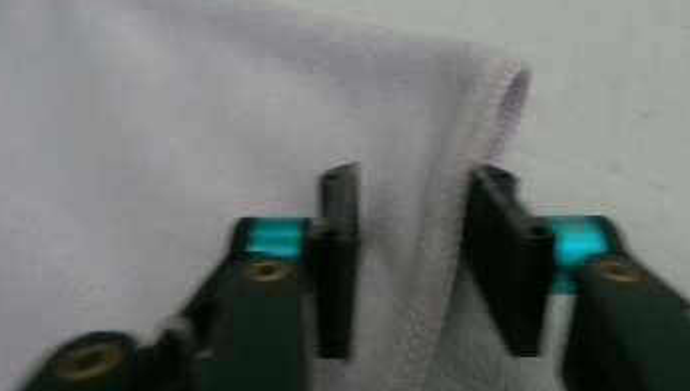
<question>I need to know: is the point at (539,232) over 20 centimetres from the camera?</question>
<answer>nope</answer>
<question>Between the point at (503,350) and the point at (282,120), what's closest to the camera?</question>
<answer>the point at (503,350)</answer>
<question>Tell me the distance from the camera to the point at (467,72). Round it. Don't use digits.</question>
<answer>eleven centimetres</answer>
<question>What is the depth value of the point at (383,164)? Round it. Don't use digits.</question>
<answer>ten centimetres</answer>
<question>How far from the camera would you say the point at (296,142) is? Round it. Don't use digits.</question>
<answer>eleven centimetres</answer>
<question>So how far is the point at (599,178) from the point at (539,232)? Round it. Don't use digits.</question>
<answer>six centimetres</answer>
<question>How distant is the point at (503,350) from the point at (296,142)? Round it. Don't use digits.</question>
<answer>seven centimetres</answer>
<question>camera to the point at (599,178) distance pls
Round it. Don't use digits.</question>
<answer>eleven centimetres</answer>
